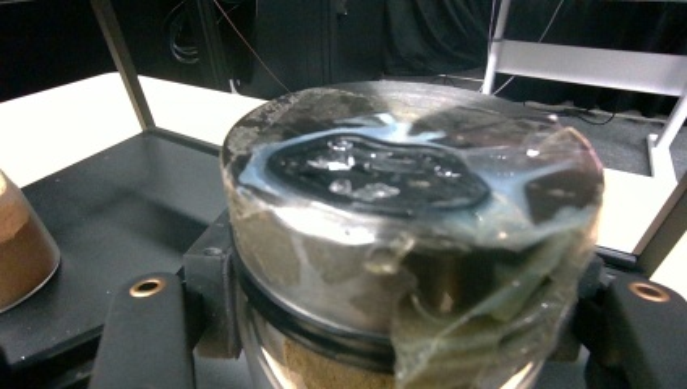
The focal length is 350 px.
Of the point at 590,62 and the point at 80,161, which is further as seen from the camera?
the point at 590,62

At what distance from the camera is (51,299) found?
18.0 centimetres

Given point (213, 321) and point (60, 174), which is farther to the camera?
point (60, 174)

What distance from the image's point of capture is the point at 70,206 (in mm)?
242

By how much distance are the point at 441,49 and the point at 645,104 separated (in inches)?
41.38

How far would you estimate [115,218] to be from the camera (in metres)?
0.232

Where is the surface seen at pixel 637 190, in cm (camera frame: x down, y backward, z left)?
(-0.3, -26.8, -22.6)

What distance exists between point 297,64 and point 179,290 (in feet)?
5.797

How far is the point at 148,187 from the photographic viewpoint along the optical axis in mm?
260

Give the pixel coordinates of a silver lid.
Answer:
(405,185)

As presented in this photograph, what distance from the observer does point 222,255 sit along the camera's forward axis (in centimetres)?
7.5

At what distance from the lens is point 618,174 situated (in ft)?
0.935

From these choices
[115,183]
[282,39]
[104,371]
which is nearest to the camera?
[104,371]

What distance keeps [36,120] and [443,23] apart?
192.0cm

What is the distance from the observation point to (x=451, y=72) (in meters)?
2.020

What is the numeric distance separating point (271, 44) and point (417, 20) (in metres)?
0.824

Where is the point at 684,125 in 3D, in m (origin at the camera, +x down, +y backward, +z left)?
(-0.327, -1.669, -1.626)

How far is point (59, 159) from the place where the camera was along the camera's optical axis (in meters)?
0.326
